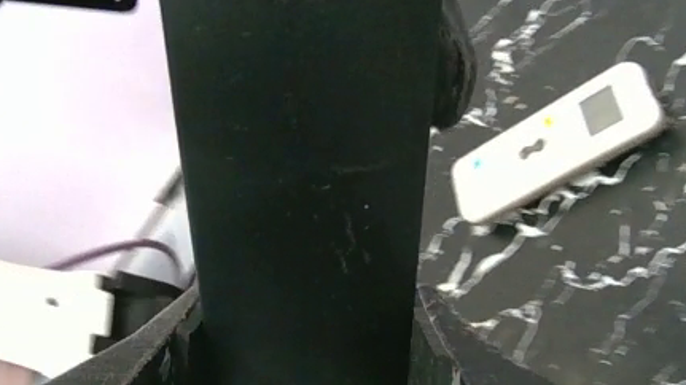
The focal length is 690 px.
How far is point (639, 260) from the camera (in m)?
0.367
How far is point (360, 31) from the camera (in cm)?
9.4
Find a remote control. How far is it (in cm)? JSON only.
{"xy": [607, 118], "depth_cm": 38.8}
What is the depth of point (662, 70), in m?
0.400
